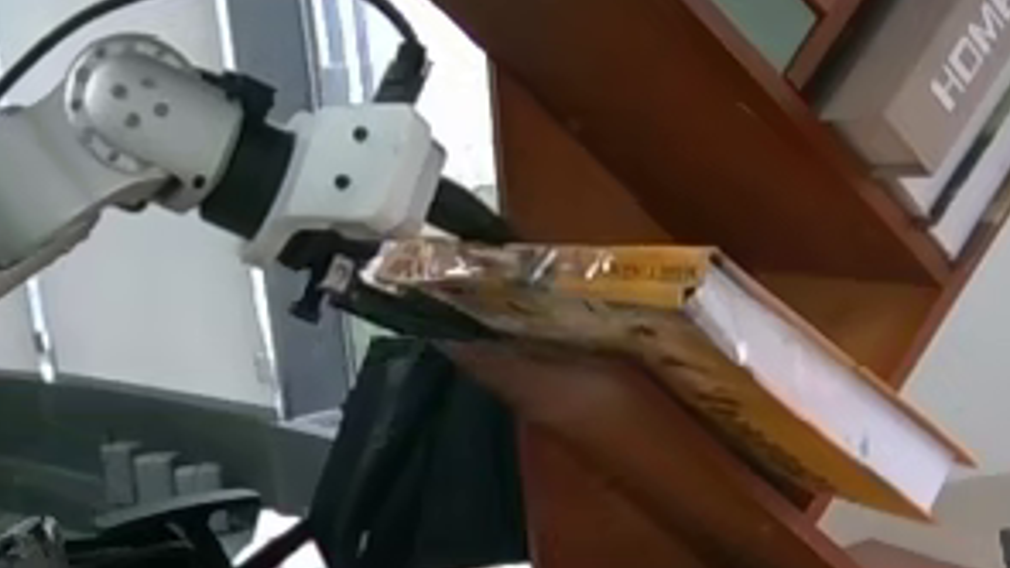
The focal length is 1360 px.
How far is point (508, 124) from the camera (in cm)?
56.9
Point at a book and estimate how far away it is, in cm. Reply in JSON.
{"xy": [683, 340], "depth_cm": 40.2}
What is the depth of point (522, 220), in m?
0.577
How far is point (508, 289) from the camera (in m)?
0.454
